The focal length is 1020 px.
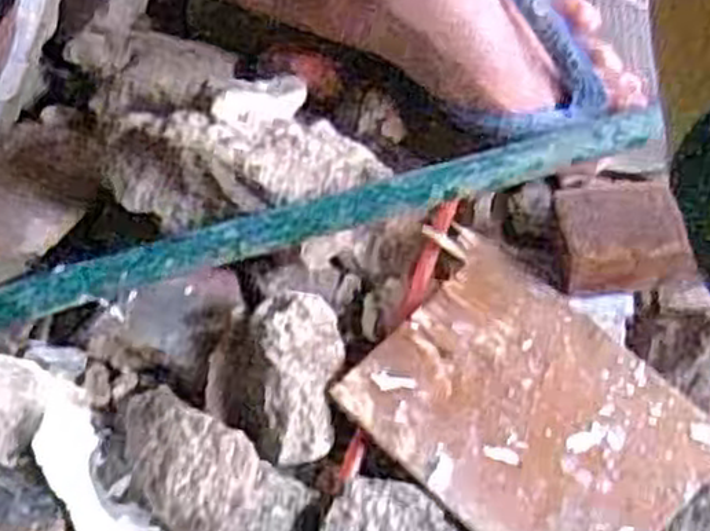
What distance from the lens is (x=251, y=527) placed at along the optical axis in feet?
1.484

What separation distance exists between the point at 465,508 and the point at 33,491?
192 millimetres

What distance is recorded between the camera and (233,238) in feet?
1.602

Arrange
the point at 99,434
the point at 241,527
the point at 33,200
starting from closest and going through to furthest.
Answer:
the point at 241,527 < the point at 99,434 < the point at 33,200

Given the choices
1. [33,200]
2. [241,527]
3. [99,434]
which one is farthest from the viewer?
[33,200]

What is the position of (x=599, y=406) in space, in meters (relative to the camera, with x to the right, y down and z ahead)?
(0.114, 0.066, 0.487)

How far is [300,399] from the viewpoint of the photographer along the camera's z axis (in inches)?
18.91

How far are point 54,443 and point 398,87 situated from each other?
270mm

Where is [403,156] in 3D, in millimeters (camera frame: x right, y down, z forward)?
(27, -61, 576)

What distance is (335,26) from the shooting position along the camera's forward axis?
0.528 m

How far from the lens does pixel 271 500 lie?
0.460 meters

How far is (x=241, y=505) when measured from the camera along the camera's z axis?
45.1 cm

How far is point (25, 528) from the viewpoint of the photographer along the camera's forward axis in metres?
0.432

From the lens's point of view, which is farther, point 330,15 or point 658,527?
point 330,15

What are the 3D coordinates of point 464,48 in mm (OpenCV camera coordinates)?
(56, -112, 532)

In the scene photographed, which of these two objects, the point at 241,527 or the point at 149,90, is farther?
the point at 149,90

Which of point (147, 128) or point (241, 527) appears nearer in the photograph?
point (241, 527)

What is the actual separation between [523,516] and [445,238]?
14.6 cm

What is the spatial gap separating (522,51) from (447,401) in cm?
19.4

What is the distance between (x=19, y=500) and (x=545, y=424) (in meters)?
0.239

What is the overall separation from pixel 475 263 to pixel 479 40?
118 millimetres

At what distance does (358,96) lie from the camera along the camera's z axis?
57.9cm

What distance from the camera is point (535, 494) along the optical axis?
46.7 cm
